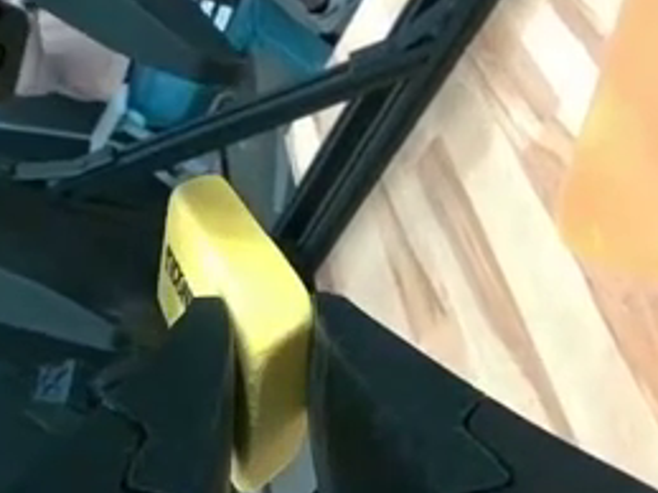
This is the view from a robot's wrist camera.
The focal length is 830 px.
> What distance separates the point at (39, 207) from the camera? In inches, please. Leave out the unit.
6
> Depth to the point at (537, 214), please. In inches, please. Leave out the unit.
19
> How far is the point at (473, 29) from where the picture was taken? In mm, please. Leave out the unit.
561
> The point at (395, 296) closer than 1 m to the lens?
yes
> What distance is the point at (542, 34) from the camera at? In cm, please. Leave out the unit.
50
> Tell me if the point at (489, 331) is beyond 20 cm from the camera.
yes
